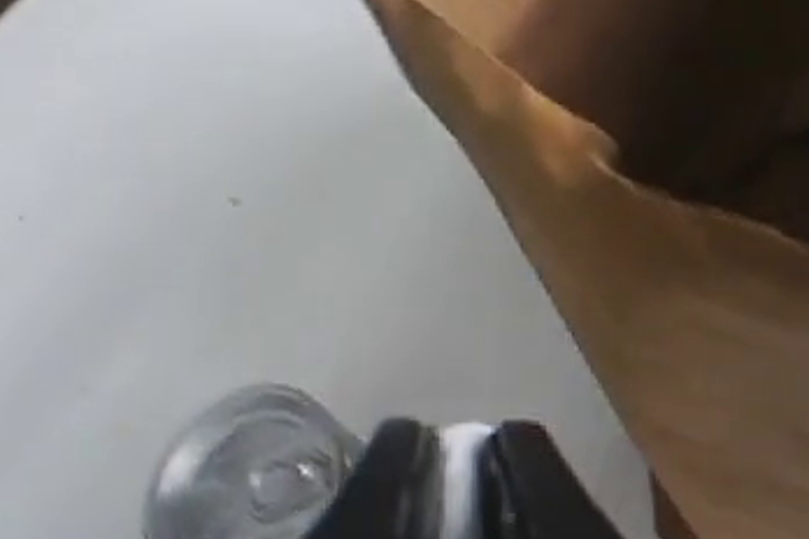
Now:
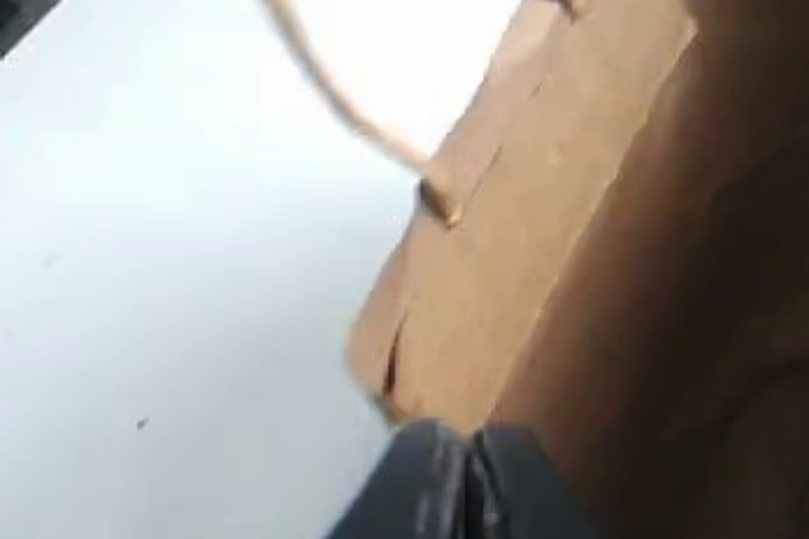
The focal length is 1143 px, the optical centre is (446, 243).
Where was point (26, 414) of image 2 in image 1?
[135, 184]
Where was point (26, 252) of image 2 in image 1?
[142, 52]
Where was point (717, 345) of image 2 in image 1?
[728, 94]
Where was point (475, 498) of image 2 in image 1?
on the gripper
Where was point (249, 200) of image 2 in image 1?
[337, 6]
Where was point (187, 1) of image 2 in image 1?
out of view
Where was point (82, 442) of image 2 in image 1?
[180, 206]
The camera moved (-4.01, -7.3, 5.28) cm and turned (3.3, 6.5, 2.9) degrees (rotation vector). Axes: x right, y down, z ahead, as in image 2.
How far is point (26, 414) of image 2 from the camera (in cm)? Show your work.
Match in image 1: (135, 184)
Lens distortion: small
Without the rotation = (135, 184) rotated by (-3.3, -6.5, -2.9) degrees = (-10, 269)
Disparity in y = 269 − 414 = -145 px
Pixels from centre = 269 − 243 = 26 px
Depth = (focal length × move down − pixels from centre × move ahead) / disparity = (1143 × (-7.3) − 26 × 5.28) / (-145) = (-8343.9 − 137.28) / (-145) = -8481.18 / (-145) = 58.5 cm
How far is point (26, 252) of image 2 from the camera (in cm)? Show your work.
Match in image 1: (142, 52)
Lens distortion: small
Without the rotation = (142, 52) rotated by (-3.3, -6.5, -2.9) degrees = (-7, 133)
Disparity in y = 133 − 252 = -119 px
Pixels from centre = 133 − 243 = -110 px
Depth = (focal length × move down − pixels from centre × move ahead) / disparity = (1143 × (-7.3) − (-110) × 5.28) / (-119) = (-8343.9 − (-580.8)) / (-119) = -7763.1 / (-119) = 65.2 cm
